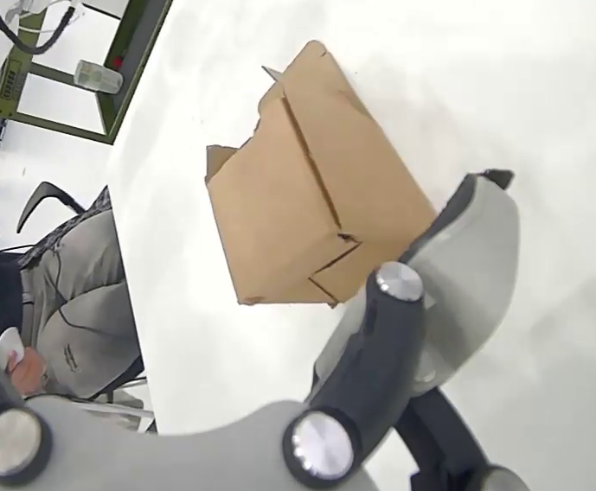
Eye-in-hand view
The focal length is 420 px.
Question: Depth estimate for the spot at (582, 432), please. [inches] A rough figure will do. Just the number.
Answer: 8

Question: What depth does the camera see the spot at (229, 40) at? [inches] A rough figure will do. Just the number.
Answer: 16

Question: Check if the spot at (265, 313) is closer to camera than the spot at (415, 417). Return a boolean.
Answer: false

